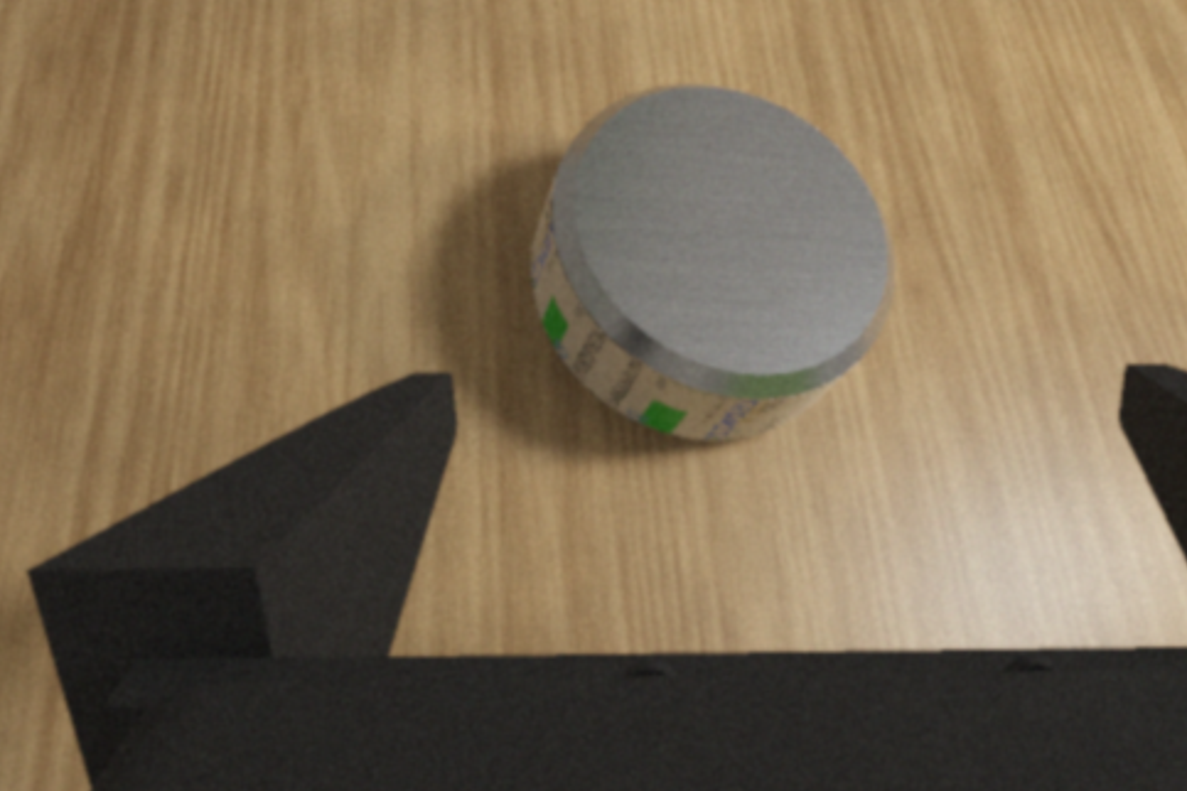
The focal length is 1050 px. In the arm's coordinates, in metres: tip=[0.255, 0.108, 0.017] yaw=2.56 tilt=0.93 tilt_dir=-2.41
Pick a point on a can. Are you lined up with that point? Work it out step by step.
Can: pixel (709, 261)
Going straight down, the gripper lands at: (646, 535)
Gap right in the image: about 0.003 m
Gap up in the image: about 0.052 m
Image right, in the arm's axes = (cos(yaw), sin(yaw)) = (cos(2.56), sin(2.56)) = (-0.836, 0.549)
Image up, in the arm's axes = (-sin(yaw), cos(yaw)) = (-0.549, -0.836)
Move = gap right * image right + gap up * image up = 0.003 * (-0.836, 0.549) + 0.052 * (-0.549, -0.836) = (-0.031, -0.042) m
New position = tip + move = (0.255, 0.108) + (-0.031, -0.042) = (0.224, 0.066) m
Distance to move = sqrt((-0.031)^2 + (-0.042)^2) = 0.052 m
Lined up (within 0.02 m)? 0.052 >= 0.02, so no
